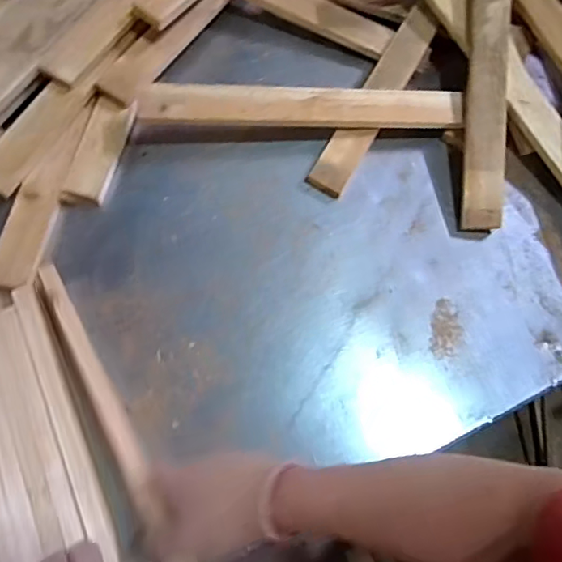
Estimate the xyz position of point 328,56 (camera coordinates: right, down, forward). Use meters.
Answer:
(0.077, -0.359, 0.812)

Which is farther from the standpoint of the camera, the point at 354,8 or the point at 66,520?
the point at 354,8

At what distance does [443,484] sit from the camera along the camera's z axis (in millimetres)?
424

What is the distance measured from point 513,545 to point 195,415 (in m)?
0.353

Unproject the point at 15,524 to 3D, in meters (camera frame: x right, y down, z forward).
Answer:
(-0.244, 0.218, 0.563)

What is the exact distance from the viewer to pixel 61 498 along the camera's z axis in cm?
56.7

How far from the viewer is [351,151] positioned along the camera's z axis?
733 mm

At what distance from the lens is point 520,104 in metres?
0.736

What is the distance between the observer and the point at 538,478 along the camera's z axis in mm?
392

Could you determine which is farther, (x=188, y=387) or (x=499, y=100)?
(x=499, y=100)

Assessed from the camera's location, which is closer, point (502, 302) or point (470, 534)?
point (470, 534)

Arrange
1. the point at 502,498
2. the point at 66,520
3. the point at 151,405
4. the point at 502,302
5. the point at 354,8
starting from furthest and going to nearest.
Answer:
the point at 354,8
the point at 502,302
the point at 151,405
the point at 66,520
the point at 502,498

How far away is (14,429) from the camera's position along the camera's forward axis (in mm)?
582

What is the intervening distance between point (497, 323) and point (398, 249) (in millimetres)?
154

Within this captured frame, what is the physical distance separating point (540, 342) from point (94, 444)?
53.5cm

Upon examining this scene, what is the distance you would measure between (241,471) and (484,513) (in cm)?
20.9

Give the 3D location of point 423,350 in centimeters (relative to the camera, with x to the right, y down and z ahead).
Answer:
(17.6, 7.7, 67.6)

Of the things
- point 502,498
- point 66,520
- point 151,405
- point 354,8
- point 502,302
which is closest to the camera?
point 502,498

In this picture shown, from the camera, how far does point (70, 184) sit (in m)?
0.702

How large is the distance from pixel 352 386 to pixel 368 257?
16.5cm

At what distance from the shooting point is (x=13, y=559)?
0.555 m

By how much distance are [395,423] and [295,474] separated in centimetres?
20.8

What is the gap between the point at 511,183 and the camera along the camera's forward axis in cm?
75.8
